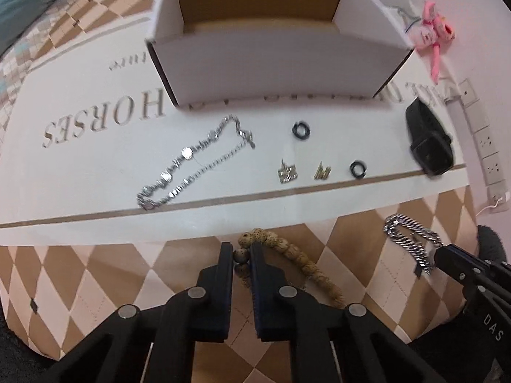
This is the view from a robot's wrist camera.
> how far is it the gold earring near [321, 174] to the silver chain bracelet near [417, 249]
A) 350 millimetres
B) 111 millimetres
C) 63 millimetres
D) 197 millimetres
B
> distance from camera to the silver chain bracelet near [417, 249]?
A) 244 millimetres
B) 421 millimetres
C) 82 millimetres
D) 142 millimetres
D
